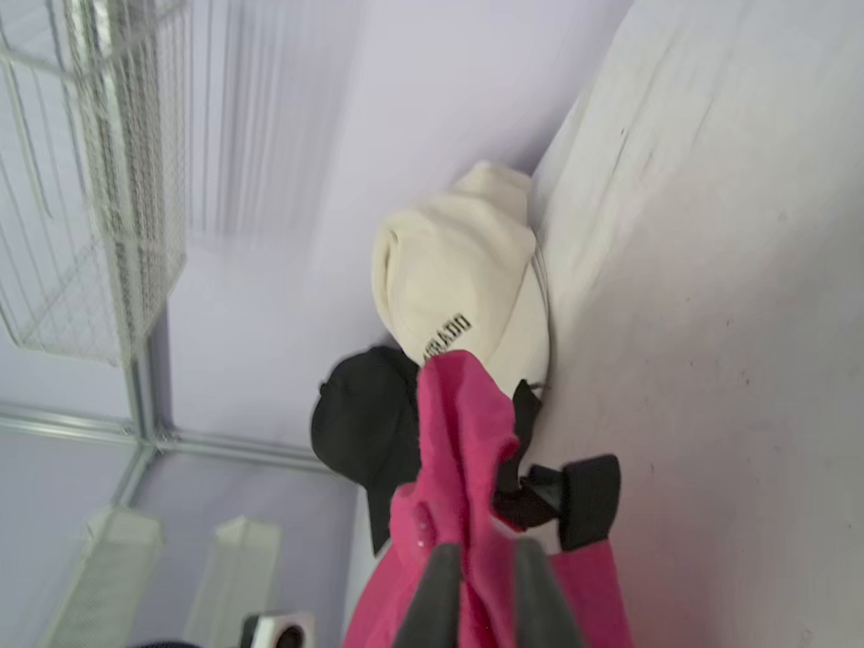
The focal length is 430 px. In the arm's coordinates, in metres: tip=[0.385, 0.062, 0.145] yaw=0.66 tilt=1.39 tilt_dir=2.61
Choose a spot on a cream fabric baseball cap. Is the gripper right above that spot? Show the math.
Cream fabric baseball cap: pixel (453, 275)
Going straight down, the gripper lands at: (848, 611)
Offset right in the image ~ -0.143 m
Offset up in the image ~ 0.231 m
Image right, in the arm's axes = (cos(yaw), sin(yaw)) = (cos(0.66), sin(0.66)) = (0.790, 0.613)
Image up, in the arm's axes = (-sin(yaw), cos(yaw)) = (-0.613, 0.790)
Move = offset right * image right + offset up * image up = -0.143 * (0.790, 0.613) + 0.231 * (-0.613, 0.790) = (-0.255, 0.095) m
New position = tip + move = (0.385, 0.062) + (-0.255, 0.095) = (0.130, 0.157) m
Length of the move = sqrt((-0.255)**2 + 0.095**2) = 0.272 m
Lined up (within 0.02 m)? 0.272 >= 0.02, so no
